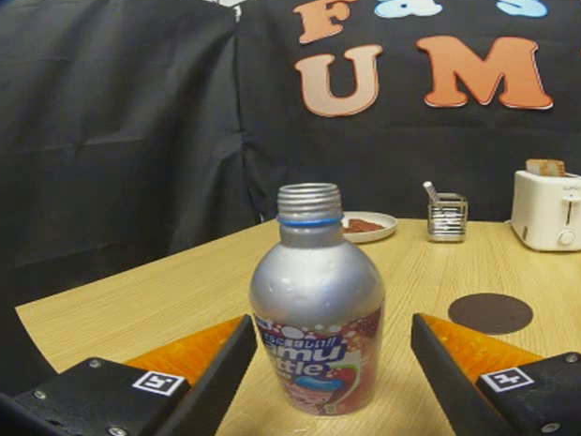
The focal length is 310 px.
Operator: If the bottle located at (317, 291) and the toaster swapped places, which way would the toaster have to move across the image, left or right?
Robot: left
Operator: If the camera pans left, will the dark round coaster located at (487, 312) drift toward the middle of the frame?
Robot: no
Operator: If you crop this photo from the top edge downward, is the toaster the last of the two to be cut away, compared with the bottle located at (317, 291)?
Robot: no
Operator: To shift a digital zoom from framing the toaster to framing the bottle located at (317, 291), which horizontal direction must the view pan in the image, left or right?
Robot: left
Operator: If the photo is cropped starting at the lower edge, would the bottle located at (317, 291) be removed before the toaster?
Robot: yes
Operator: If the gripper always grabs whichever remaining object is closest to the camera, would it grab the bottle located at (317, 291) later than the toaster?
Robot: no
